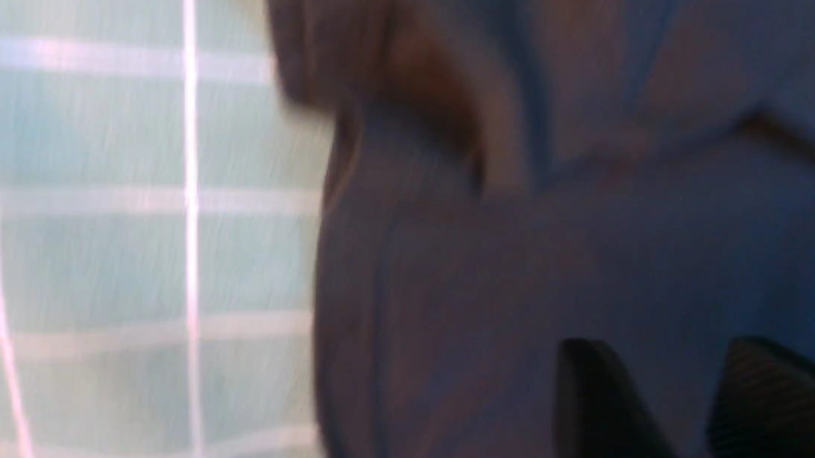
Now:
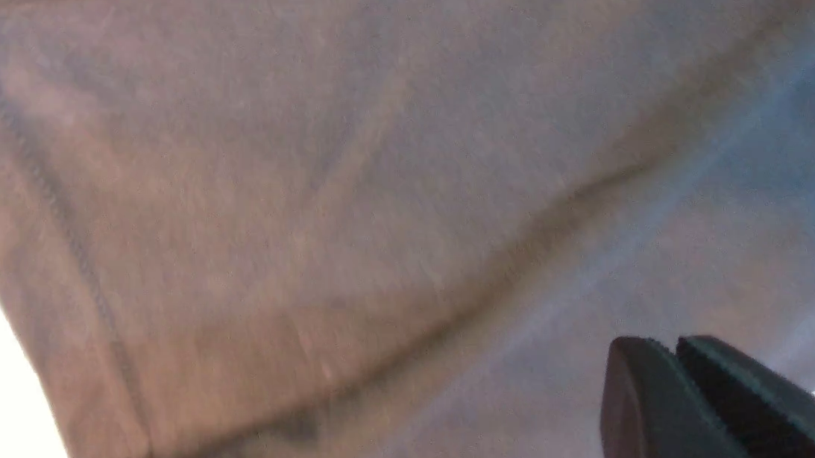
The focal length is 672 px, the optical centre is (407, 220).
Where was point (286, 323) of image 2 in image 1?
out of view
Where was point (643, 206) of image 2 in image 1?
out of view
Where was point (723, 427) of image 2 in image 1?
on the gripper
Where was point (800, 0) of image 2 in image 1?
out of view
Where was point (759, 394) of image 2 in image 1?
on the gripper
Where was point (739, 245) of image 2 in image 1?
out of view
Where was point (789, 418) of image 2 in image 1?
on the gripper
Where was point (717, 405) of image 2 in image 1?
on the gripper
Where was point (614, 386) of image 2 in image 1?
on the gripper
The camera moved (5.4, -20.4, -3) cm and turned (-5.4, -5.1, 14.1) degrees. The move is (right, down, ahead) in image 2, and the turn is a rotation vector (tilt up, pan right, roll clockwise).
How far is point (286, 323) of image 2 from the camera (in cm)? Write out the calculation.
Same point in image 1: out of view, so can't triangulate
Depth ≈ 19.3 cm
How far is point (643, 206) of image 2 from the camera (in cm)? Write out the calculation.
Same point in image 1: out of view, so can't triangulate
Depth ≈ 21.1 cm
